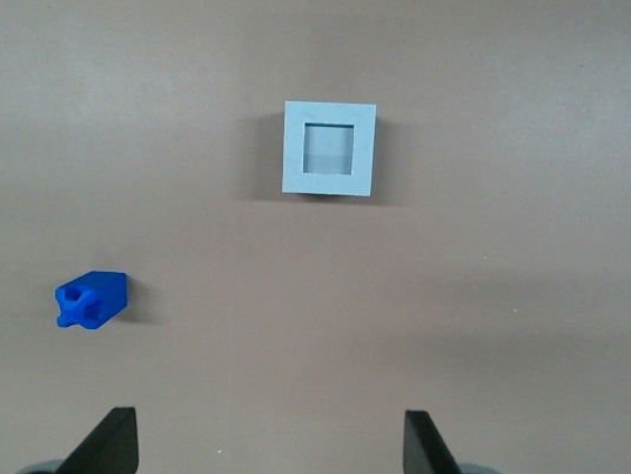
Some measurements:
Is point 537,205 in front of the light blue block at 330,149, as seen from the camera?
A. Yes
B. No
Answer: B
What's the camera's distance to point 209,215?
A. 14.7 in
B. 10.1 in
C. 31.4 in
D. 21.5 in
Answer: D
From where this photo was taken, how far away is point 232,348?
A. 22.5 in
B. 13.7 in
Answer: A
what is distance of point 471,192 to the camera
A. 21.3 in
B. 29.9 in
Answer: A
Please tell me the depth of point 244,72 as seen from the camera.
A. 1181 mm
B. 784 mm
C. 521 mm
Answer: C
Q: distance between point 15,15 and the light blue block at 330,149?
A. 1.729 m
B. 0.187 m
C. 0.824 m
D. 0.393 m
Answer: D
